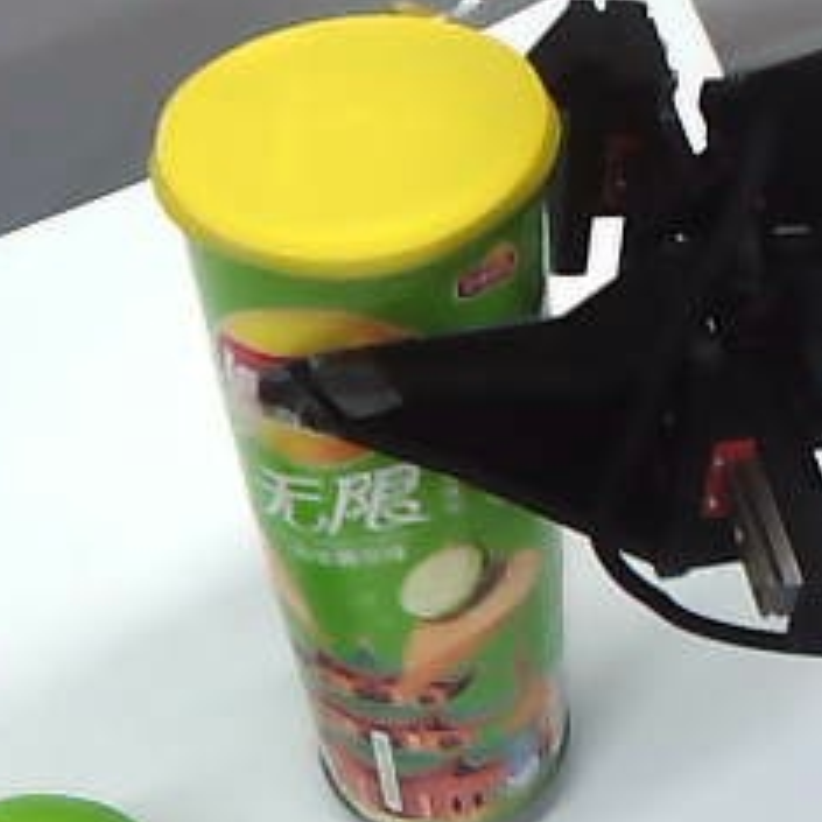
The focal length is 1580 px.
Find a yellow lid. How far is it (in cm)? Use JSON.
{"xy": [337, 148], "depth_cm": 27.1}
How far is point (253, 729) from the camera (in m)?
0.433
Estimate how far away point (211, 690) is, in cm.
43.9
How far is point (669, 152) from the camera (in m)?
0.305
